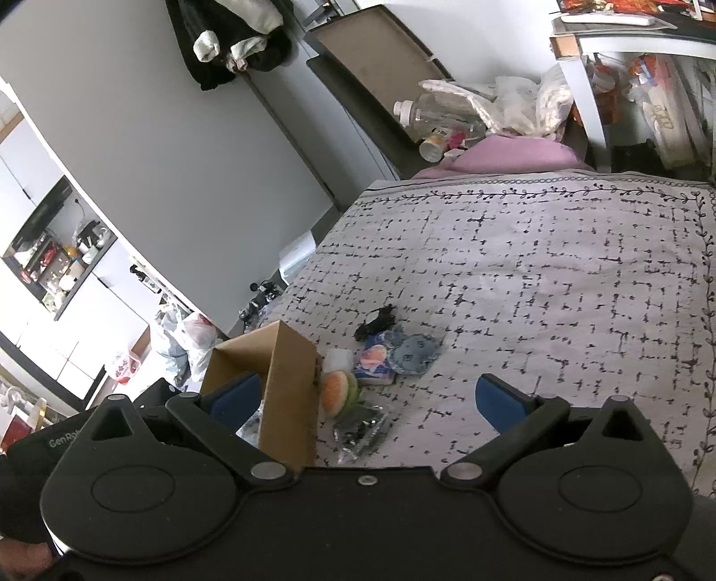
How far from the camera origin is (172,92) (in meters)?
1.059

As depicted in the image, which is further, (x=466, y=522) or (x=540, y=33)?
(x=540, y=33)

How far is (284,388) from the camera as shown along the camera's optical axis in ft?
1.245

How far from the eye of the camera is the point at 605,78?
430 mm

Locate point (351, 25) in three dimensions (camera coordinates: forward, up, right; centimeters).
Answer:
(69.2, 73.4, -4.3)

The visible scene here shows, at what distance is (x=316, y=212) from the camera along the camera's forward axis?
5.705 ft

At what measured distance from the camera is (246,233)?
4.866ft

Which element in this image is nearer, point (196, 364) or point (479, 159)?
point (479, 159)

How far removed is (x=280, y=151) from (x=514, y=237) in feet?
4.659

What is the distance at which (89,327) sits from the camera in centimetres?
185.9

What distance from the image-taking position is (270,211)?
155.1 cm

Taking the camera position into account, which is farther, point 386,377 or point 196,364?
point 196,364

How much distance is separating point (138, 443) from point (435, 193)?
596 mm

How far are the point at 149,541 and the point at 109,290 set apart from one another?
8.722ft

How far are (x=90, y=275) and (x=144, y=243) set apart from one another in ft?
4.158

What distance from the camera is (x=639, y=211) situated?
32.3cm

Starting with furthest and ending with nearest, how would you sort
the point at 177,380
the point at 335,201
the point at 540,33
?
the point at 335,201, the point at 177,380, the point at 540,33

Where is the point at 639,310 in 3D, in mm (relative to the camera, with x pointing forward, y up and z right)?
(260, -16, 281)

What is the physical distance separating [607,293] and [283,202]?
1.543 meters

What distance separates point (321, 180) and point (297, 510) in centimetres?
180.7

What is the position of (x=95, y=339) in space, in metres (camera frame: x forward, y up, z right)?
(1.914, -0.345, -2.081)

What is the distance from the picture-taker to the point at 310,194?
5.559ft

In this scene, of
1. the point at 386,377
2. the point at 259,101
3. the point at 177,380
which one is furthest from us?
the point at 177,380
